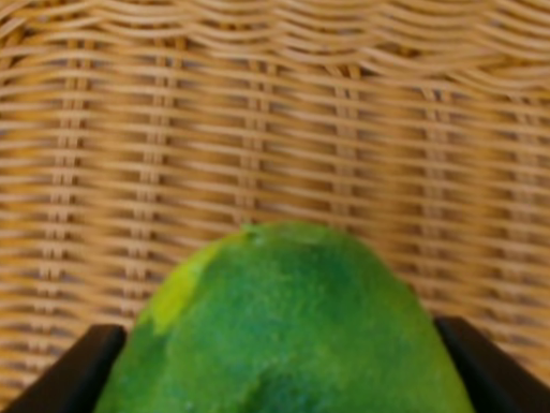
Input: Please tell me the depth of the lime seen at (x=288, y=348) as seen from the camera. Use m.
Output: 0.084 meters
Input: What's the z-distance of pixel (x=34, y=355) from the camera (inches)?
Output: 7.6 inches
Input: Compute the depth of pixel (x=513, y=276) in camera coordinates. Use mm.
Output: 193 millimeters
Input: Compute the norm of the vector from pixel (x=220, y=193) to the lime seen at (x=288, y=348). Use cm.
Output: 11.0 centimeters
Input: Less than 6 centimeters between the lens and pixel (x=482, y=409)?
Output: Nope
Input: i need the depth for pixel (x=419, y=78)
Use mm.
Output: 189 millimeters
